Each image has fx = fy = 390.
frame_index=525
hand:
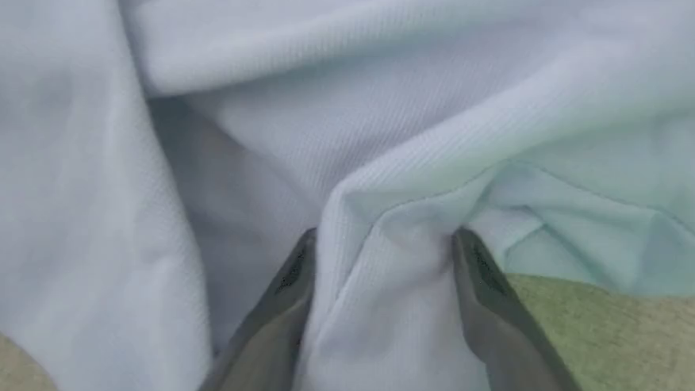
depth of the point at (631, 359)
0.088 metres.
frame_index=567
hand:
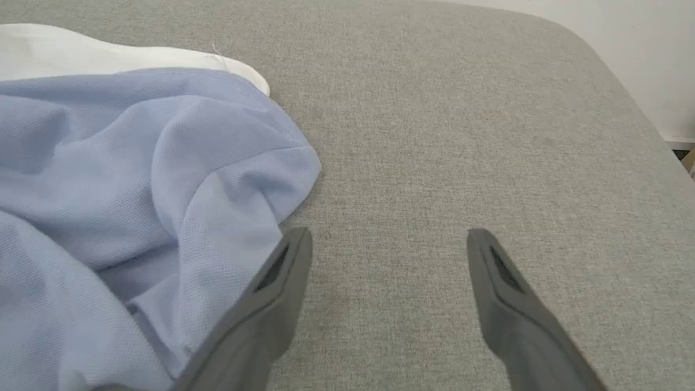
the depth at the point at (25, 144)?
0.198 metres.
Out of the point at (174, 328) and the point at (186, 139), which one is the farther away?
The point at (186, 139).
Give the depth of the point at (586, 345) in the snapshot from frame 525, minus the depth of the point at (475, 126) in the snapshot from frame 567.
-0.177 metres.
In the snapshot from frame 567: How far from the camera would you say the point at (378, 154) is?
0.241 metres.
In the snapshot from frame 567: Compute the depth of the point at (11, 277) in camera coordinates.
0.163 metres.
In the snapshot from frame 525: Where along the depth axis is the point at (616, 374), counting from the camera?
0.087 metres.
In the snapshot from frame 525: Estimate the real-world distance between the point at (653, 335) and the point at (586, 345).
0.017 metres.
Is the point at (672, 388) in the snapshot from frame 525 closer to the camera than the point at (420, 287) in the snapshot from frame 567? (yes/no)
Yes.
